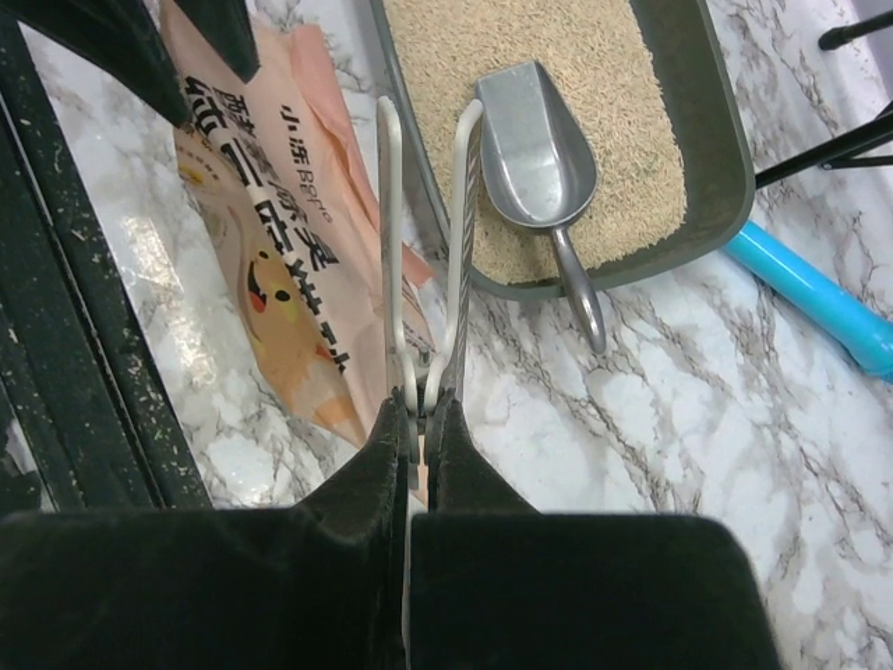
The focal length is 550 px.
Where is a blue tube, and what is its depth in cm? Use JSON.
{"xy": [867, 335], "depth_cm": 46.4}
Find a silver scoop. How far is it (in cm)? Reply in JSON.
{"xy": [540, 168], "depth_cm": 42.6}
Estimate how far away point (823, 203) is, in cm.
50.8
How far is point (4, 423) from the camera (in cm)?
38.0
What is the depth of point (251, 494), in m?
0.407
